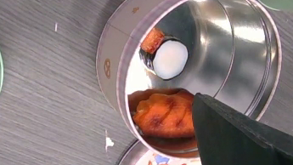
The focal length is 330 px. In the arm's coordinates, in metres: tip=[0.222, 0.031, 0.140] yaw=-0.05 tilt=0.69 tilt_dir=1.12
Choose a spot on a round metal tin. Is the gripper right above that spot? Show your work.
Round metal tin: at (111, 68)
Going straight down, the gripper lands at: (45, 42)
Gap right in the picture ≈ 0.042 m
Gap up in the picture ≈ -0.014 m
Picture right, in the arm's axes = (cos(yaw), sin(yaw)) = (cos(-0.05), sin(-0.05)) = (0.999, -0.050)
Picture up, in the arm's axes = (-sin(yaw), cos(yaw)) = (0.050, 0.999)
Move = gap right × picture right + gap up × picture up = 0.042 × (0.999, -0.050) + (-0.014) × (0.050, 0.999) = (0.041, -0.016) m
New position = tip + move = (0.222, 0.031) + (0.041, -0.016) = (0.263, 0.015) m
Length of the move = √(0.041² + (-0.016)²) = 0.044 m
Lined up (within 0.02 m)? 0.044 ≥ 0.02, so no
